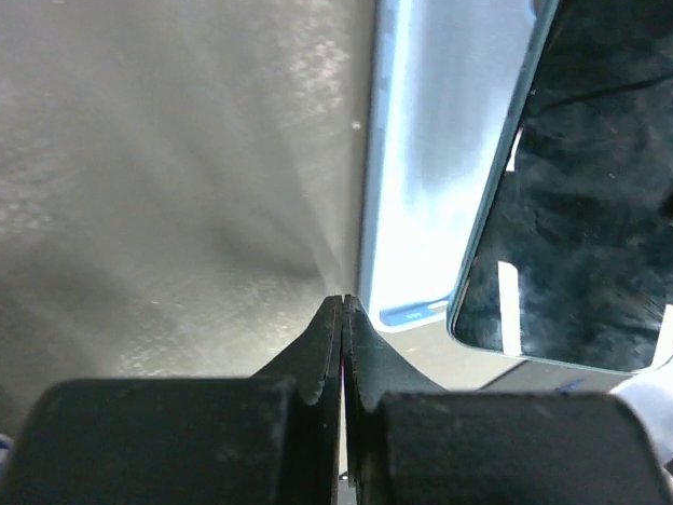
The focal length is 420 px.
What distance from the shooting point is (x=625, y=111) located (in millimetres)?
93

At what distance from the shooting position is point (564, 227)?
111 millimetres

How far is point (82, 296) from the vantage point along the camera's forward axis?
0.396 ft

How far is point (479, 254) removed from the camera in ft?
0.396

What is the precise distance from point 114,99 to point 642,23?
0.380ft

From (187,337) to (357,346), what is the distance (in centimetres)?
7.3

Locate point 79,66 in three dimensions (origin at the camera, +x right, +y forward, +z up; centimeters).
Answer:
(-5.7, 9.2, 4.1)

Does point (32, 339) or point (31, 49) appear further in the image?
point (32, 339)

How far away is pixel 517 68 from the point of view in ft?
0.459

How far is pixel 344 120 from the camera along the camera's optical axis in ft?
0.411

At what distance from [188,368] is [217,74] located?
10.1cm

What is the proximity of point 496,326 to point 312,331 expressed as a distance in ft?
0.208

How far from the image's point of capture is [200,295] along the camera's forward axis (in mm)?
137

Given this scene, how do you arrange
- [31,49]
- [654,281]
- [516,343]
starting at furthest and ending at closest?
[516,343]
[654,281]
[31,49]

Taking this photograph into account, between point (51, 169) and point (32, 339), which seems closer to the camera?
point (51, 169)

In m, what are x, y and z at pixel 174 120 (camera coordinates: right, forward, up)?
(-0.041, 0.106, 0.033)

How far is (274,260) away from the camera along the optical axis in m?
0.142

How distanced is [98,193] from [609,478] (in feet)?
0.382

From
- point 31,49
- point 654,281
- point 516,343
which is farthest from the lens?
point 516,343

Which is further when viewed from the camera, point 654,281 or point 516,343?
point 516,343

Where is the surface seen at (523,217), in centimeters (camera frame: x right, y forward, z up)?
(5.0, 11.2, 0.9)

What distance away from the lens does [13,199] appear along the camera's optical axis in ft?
0.329
